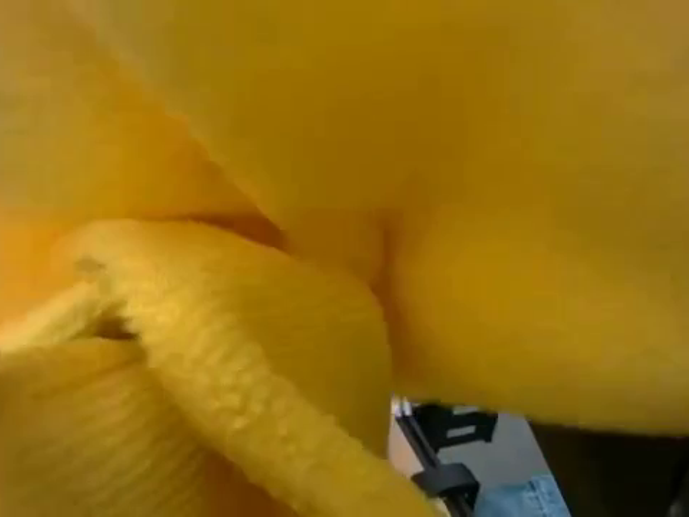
> How far is the spot at pixel (451,428) beyond the spot at pixel (688,466) as seen from the camera in centimeters?
63.7
> How far is the spot at pixel (435,432) beyond the spot at pixel (452,480) as seen from the camera in centimeters?
26.4
> Distance between the spot at pixel (454,444) and the spot at pixel (435,432) please
(Unit: centimeters)
4.7
